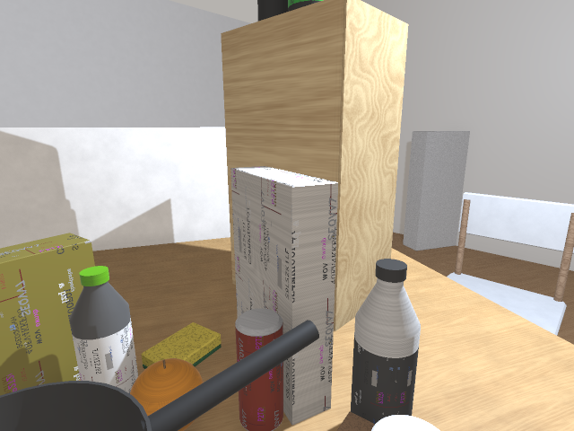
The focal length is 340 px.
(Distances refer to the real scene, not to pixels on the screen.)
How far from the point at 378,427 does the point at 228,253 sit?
0.728 meters

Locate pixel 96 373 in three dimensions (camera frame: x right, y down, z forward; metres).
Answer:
(-0.225, 0.187, 0.400)

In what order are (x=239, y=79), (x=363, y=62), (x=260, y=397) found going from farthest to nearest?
(x=239, y=79), (x=363, y=62), (x=260, y=397)

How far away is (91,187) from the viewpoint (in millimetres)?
942

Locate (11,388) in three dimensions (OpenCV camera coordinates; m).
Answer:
(-0.332, 0.208, 0.408)

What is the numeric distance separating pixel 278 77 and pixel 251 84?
0.225 ft

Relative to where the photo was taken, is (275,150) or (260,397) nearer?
(260,397)

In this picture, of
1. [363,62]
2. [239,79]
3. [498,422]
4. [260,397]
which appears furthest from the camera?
[239,79]

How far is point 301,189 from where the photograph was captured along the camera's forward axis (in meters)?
0.335

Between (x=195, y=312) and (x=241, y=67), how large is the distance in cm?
46.6

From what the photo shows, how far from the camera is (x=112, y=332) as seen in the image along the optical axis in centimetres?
39.8

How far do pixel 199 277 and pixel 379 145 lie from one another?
1.645ft

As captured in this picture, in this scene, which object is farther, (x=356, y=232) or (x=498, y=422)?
(x=356, y=232)

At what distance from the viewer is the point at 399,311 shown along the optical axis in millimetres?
327

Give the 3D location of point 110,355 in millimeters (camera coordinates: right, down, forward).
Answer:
(-209, 165, 401)

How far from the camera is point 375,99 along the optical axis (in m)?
0.556

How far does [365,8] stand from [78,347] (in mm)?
588

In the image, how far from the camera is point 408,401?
0.347 m

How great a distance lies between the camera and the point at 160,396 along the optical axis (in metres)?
0.358

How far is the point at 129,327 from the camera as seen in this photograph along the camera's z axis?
42.3 centimetres

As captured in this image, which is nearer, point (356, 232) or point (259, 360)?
point (259, 360)

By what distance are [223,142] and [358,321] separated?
800 millimetres

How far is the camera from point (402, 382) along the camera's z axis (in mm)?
335
